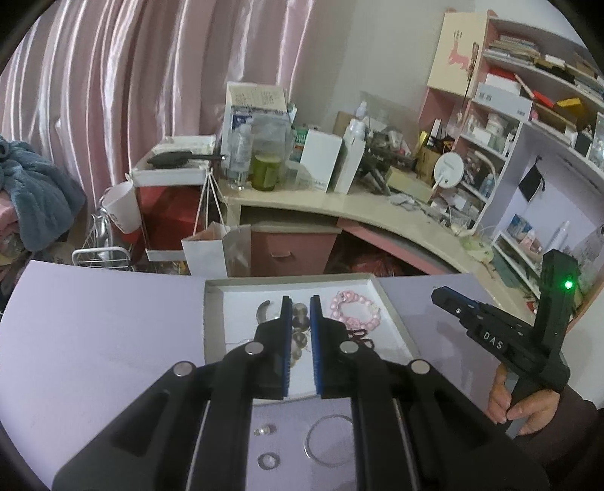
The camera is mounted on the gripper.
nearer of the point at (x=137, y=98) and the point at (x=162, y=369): the point at (x=162, y=369)
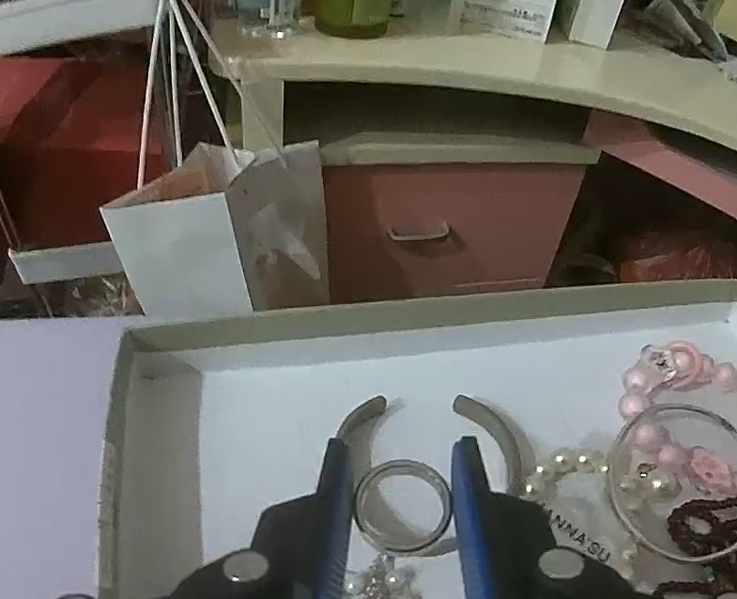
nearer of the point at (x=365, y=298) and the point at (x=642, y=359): the point at (x=642, y=359)
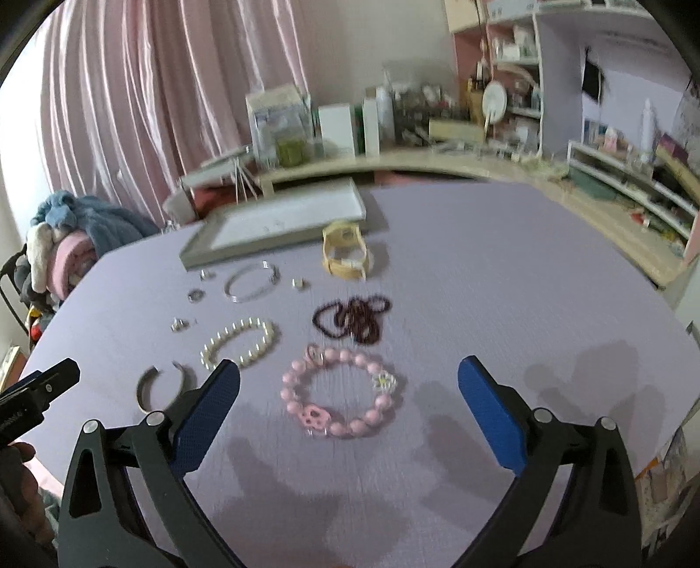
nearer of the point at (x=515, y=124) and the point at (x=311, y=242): the point at (x=311, y=242)
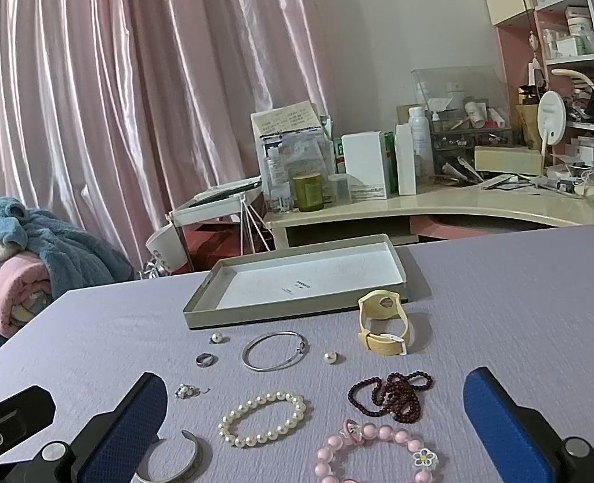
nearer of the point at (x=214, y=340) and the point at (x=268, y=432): the point at (x=268, y=432)
